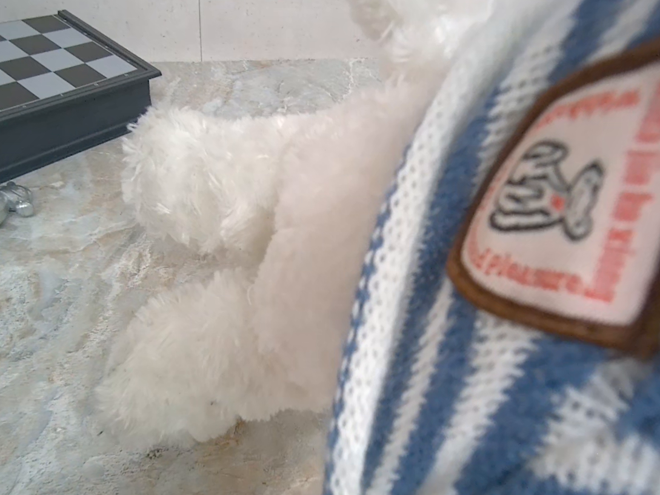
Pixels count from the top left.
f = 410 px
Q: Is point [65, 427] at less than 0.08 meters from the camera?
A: no
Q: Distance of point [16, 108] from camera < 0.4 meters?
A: yes
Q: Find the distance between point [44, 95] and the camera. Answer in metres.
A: Looks like 0.318 meters.
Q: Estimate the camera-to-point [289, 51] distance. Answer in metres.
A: It's about 0.574 meters away.
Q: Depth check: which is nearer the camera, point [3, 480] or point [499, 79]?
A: Point [499, 79], I think.
